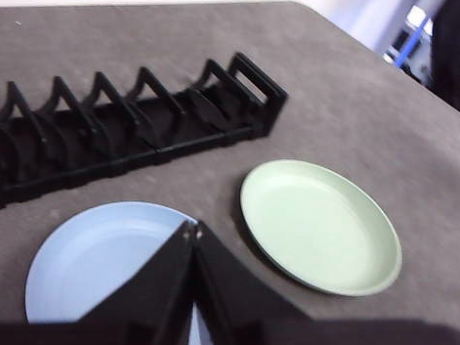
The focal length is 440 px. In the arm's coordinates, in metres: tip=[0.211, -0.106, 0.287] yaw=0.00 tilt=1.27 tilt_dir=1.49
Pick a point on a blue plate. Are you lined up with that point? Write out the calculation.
Blue plate: at (102, 258)
Going straight down, the gripper lands: below the picture
Error right in the picture ≈ -0.025 m
Error up in the picture ≈ 0.187 m
Picture right, in the arm's axes = (cos(yaw), sin(yaw)) = (cos(0.00), sin(0.00)) = (1.000, 0.000)
Picture up, in the arm's axes = (-sin(yaw), cos(yaw)) = (0.000, 1.000)
Move = error right · picture right + error up · picture up = -0.025 · (1.000, 0.000) + 0.187 · (0.000, 1.000) = (-0.025, 0.187) m
Target = tip + move = (0.211, -0.106) + (-0.025, 0.187) = (0.186, 0.081) m
Distance to move = √((-0.025)² + 0.187²) = 0.189 m
Lined up (within 0.02 m)? 0.189 ≥ 0.02, so no
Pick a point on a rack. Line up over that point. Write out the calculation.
Rack: at (118, 121)
Going straight down, the gripper lands: below the picture
Error right in the picture ≈ -0.038 m
Error up in the picture ≈ 0.363 m
Picture right, in the arm's axes = (cos(yaw), sin(yaw)) = (cos(0.00), sin(0.00)) = (1.000, 0.000)
Picture up, in the arm's axes = (-sin(yaw), cos(yaw)) = (0.000, 1.000)
Move = error right · picture right + error up · picture up = -0.038 · (1.000, 0.000) + 0.363 · (0.000, 1.000) = (-0.038, 0.363) m
Target = tip + move = (0.211, -0.106) + (-0.038, 0.363) = (0.173, 0.257) m
Distance to move = √((-0.038)² + 0.363²) = 0.365 m
Lined up before moving (within 0.02 m)? 0.365 ≥ 0.02, so no
